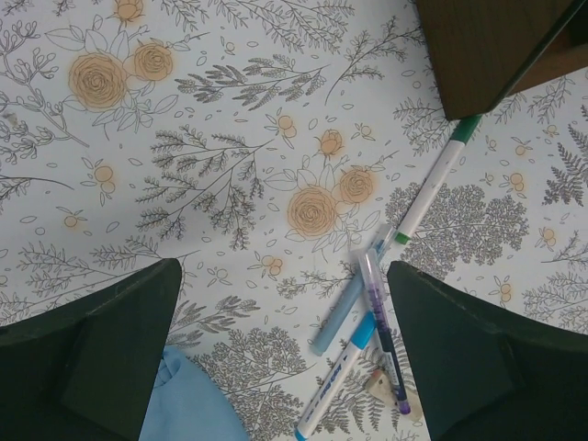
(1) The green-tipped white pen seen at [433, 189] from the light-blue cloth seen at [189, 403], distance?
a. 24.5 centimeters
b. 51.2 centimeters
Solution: a.
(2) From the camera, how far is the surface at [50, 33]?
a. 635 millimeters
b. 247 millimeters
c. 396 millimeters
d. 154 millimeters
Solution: b.
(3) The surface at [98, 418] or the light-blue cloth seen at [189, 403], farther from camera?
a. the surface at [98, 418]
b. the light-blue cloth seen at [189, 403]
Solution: b.
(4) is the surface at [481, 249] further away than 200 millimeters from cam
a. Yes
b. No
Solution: a.
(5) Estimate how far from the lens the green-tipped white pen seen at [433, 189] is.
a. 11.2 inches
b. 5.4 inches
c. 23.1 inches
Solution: a.
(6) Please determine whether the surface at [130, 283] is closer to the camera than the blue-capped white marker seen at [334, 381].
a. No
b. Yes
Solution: b.
